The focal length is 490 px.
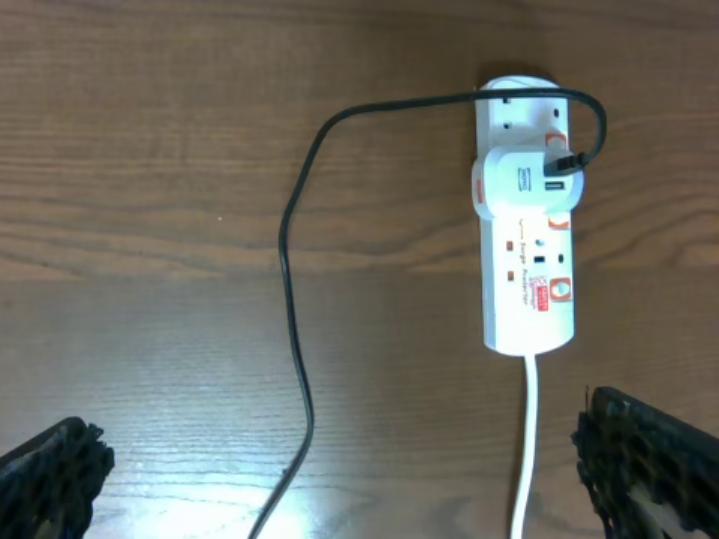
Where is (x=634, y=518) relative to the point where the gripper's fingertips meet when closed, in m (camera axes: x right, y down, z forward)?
(0.049, 0.003, -0.018)

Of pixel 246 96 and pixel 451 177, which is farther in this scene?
pixel 451 177

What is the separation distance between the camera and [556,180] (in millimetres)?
336

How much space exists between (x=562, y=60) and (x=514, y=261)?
171mm

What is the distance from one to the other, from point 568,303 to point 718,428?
182 mm

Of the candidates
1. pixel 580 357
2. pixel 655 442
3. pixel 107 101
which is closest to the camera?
pixel 655 442

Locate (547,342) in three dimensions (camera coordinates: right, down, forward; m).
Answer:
(0.140, 0.054, 0.375)

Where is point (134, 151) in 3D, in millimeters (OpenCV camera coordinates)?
(-170, -89, 353)

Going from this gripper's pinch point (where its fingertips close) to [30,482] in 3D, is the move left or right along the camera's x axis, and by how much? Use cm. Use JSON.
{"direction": "left", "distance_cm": 4.6}

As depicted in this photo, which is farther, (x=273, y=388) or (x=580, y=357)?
(x=580, y=357)

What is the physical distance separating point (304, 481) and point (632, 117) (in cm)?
39.3

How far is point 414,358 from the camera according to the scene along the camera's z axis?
0.387 metres

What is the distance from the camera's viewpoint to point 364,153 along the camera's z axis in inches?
14.87

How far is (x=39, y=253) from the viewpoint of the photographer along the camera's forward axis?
1.129 ft

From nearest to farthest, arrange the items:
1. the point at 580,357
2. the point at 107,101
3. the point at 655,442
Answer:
the point at 655,442 < the point at 107,101 < the point at 580,357

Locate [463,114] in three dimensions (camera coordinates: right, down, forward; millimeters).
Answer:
(81, -122, 388)

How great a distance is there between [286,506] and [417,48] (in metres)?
0.372

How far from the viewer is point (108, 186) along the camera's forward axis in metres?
0.350

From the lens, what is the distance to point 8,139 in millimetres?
339

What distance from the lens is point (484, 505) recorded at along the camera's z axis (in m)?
0.398

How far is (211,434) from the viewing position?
14.41 inches

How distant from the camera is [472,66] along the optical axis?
389mm

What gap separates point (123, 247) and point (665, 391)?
17.70 inches

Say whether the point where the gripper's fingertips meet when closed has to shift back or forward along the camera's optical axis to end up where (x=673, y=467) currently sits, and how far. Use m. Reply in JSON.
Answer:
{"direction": "back", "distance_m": 0.024}

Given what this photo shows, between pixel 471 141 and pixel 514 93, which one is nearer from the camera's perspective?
pixel 514 93

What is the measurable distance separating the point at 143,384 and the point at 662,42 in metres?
0.496

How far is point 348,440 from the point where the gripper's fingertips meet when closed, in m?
0.303
